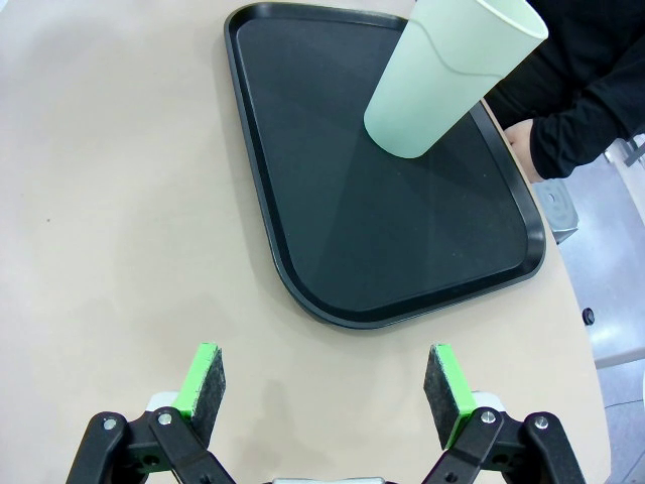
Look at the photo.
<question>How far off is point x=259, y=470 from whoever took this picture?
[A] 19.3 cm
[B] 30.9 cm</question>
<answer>A</answer>
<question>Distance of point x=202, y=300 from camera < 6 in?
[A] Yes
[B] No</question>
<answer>B</answer>
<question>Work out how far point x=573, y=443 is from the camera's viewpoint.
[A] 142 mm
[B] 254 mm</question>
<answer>B</answer>
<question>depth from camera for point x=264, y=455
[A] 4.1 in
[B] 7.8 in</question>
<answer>B</answer>
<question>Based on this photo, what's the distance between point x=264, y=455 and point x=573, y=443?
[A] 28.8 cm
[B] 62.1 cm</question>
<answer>A</answer>
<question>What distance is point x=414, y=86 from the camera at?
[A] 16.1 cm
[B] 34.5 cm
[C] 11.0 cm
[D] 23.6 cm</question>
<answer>D</answer>
